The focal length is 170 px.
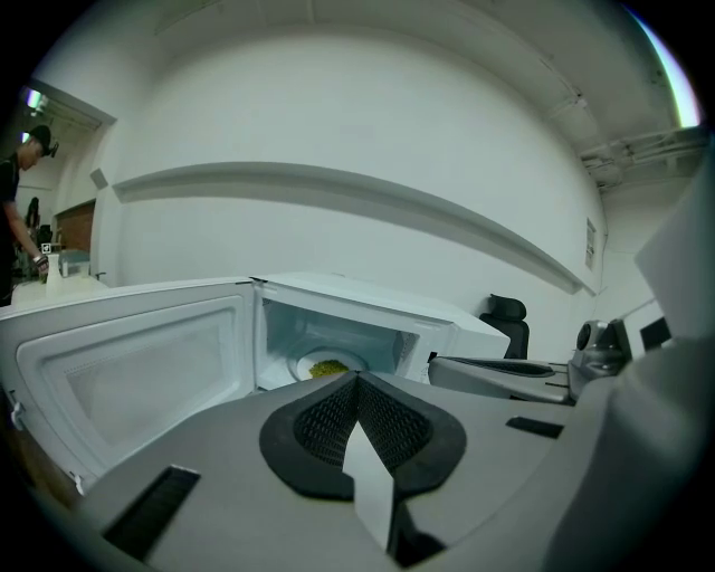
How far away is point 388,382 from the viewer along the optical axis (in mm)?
92

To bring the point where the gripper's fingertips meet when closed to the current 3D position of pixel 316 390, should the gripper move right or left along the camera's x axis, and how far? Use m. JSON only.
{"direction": "left", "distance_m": 0.030}

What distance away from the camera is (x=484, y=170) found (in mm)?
731

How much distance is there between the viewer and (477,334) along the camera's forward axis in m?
0.209

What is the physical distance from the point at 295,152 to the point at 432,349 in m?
0.982

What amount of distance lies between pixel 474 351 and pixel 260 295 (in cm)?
35.9

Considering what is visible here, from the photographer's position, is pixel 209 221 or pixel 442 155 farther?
pixel 209 221

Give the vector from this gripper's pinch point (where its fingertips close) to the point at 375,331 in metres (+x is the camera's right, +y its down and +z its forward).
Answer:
(0.051, 0.085, 0.433)

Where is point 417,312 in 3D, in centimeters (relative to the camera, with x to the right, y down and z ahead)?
(9.2, 3.6, 25.1)

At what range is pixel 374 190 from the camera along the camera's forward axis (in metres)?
0.848

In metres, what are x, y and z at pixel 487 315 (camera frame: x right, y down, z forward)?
(0.827, 0.168, 0.915)

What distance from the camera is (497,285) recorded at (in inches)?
39.71

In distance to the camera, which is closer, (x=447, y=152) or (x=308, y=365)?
(x=308, y=365)

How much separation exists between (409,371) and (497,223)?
3.492 ft

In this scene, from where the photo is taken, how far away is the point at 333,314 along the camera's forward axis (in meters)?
0.263

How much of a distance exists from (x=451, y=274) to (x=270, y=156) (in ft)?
4.002

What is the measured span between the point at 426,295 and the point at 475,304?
1.290ft

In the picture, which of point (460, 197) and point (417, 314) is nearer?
point (417, 314)

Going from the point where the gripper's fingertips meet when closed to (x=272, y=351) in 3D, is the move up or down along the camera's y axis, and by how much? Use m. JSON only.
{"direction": "down", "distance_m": 0.095}

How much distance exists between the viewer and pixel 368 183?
0.790 m

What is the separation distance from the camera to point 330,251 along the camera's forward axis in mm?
918

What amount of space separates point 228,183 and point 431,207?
1.254 m

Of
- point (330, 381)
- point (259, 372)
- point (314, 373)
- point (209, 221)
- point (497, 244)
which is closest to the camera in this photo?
point (330, 381)

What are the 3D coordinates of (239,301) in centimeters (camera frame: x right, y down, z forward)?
(-18.6, 1.9, 23.4)

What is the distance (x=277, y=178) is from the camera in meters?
0.818

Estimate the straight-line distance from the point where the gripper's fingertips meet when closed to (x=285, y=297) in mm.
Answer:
209

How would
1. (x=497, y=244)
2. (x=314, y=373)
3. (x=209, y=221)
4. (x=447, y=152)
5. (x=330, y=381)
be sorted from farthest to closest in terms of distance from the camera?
(x=497, y=244)
(x=209, y=221)
(x=447, y=152)
(x=314, y=373)
(x=330, y=381)
